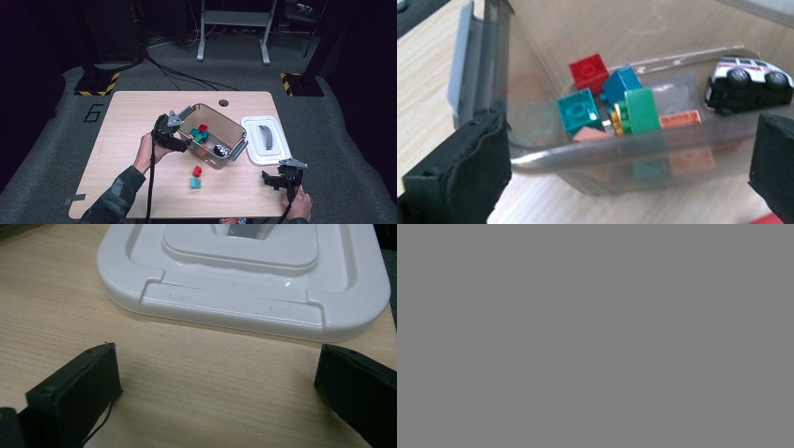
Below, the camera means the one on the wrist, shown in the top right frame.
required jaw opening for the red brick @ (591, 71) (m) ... 0.032
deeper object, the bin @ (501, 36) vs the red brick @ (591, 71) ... red brick
